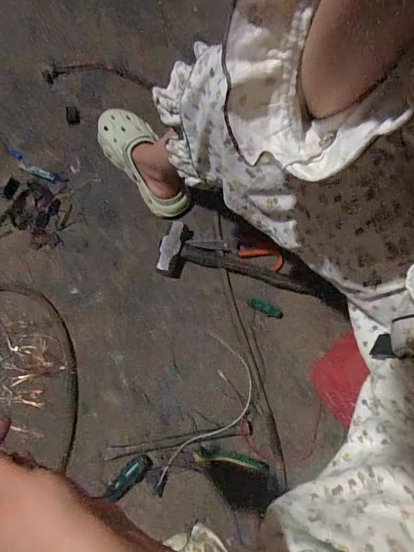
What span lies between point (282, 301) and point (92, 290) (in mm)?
381

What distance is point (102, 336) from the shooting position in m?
0.717

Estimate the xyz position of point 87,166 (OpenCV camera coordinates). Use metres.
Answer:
(-0.258, -0.236, 0.800)

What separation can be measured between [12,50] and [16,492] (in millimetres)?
784

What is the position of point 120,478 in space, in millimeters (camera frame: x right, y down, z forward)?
(-150, 352, 646)

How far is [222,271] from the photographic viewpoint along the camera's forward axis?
74.5 centimetres

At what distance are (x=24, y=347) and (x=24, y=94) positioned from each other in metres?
0.509

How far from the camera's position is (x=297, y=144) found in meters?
0.292

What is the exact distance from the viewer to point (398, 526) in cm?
32.2

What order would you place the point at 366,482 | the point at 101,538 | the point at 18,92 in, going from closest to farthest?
the point at 101,538, the point at 366,482, the point at 18,92

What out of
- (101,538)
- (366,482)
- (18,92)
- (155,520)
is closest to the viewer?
(101,538)

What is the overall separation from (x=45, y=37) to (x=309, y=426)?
88.7 centimetres

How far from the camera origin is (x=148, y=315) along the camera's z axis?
73.0cm

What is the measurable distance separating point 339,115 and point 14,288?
2.221 feet

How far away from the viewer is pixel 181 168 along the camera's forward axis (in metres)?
0.526

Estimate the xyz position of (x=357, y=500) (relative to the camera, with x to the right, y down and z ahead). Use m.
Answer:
(0.151, 0.224, 0.371)

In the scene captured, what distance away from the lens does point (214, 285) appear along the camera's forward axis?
74.1 centimetres

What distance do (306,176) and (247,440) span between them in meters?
0.560

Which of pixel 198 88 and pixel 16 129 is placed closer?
pixel 198 88

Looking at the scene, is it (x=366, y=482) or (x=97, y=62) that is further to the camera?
(x=97, y=62)

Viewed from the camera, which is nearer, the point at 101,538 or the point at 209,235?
the point at 101,538

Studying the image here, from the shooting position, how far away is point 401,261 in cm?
40.5

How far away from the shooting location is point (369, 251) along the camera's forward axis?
0.413 meters
